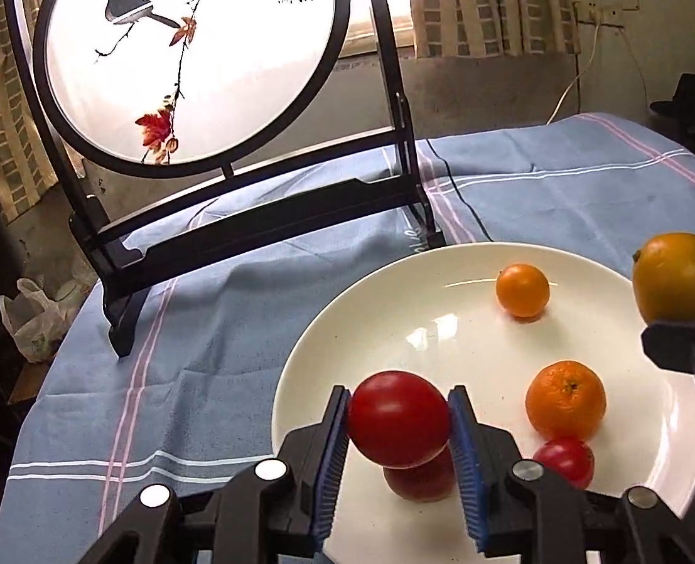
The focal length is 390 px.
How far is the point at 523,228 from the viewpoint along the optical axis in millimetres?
351

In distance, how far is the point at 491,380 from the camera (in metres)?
0.22

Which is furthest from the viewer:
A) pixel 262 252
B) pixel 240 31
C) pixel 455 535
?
pixel 262 252

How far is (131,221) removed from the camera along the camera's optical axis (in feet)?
1.16

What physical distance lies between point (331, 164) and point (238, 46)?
0.932ft

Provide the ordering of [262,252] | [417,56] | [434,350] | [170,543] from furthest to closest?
[417,56]
[262,252]
[434,350]
[170,543]

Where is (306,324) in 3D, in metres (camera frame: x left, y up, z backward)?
(0.034, -0.035, -0.320)

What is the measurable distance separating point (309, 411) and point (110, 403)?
0.701ft

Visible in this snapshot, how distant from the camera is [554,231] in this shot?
0.34 meters

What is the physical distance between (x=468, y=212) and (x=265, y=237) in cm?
21.5

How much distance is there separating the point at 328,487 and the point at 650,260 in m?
0.11

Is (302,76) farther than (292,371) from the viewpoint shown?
Yes

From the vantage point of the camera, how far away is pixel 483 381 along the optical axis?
0.23 m

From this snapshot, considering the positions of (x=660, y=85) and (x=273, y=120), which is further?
(x=660, y=85)

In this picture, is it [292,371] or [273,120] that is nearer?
[292,371]

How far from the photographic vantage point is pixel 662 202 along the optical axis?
325 millimetres

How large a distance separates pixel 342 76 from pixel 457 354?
900mm

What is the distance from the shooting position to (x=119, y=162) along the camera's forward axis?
30.8cm

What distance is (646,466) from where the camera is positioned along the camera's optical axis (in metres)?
0.14

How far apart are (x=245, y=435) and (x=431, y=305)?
0.537 feet

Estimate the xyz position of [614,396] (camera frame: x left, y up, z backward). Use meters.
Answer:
(-0.159, -0.068, -0.184)

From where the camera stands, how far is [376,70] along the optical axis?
2.992ft

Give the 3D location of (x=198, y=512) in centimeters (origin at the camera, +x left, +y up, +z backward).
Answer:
(3.4, -4.9, -6.9)
